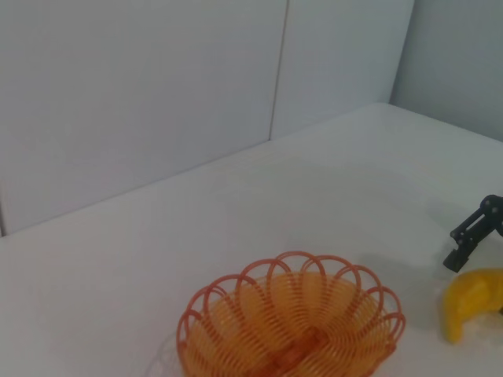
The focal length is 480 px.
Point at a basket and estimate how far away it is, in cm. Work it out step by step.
Pixel: (304, 322)
Edges: (183, 314), (402, 314)
Size in pixels = 402 - 183 = 219 px
True size ≈ 15.7 cm
Distance = focal length · true size / size in pixels = 480 · 15.7 / 219 = 34.4 cm
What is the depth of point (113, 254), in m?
0.458
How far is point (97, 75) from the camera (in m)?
0.458
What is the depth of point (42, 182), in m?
0.464
